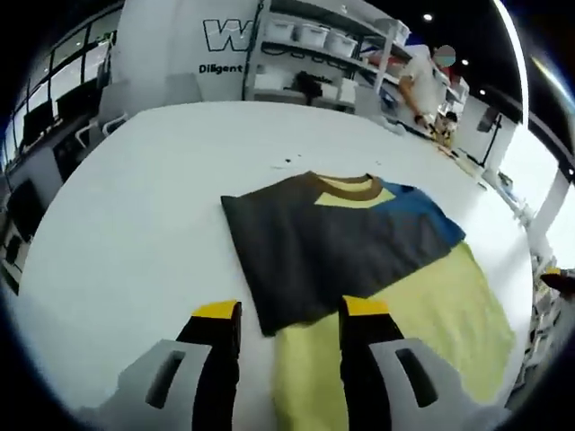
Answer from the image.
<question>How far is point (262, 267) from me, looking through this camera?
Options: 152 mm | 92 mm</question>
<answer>152 mm</answer>
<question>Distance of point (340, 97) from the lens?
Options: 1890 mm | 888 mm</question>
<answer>1890 mm</answer>
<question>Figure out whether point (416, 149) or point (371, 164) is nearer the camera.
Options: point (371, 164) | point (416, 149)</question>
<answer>point (371, 164)</answer>
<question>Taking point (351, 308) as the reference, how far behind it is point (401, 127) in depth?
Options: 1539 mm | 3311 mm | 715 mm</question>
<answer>715 mm</answer>
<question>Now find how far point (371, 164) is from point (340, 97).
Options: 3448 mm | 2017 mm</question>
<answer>2017 mm</answer>
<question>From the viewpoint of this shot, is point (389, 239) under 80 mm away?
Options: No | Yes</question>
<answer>No</answer>
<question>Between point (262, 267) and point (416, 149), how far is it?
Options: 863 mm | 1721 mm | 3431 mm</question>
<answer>863 mm</answer>
